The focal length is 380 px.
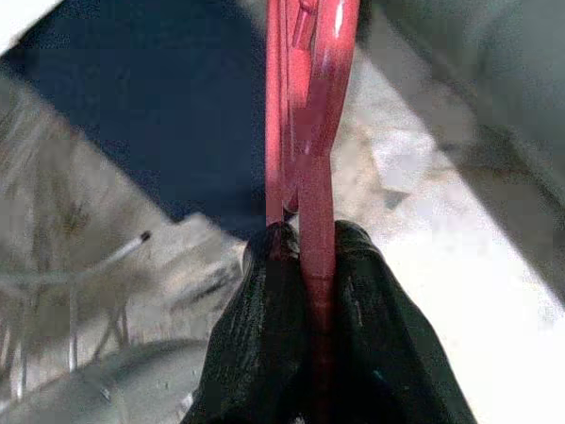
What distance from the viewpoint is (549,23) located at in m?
0.387

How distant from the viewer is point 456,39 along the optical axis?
1.575 feet

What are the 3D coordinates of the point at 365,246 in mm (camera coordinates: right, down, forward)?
(16, 7, 74)

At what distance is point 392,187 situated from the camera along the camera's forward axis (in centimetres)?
83.8

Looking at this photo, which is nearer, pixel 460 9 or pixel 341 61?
pixel 341 61

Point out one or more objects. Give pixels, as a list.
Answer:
- red hanger (311, 101)

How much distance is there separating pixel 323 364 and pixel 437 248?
0.747 m

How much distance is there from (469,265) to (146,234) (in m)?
0.903

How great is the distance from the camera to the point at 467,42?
1.533 ft

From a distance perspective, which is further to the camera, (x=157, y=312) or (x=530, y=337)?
(x=157, y=312)

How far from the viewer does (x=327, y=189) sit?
2.86 inches

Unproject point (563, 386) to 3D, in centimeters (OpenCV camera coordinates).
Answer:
(43.3, 26.9, 59.0)

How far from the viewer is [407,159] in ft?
2.778

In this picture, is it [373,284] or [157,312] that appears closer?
[373,284]

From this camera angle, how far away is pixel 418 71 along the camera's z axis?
906mm

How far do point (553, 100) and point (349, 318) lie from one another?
0.430 metres

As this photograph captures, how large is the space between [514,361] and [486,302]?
0.328 feet

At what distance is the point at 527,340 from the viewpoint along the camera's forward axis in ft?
2.069
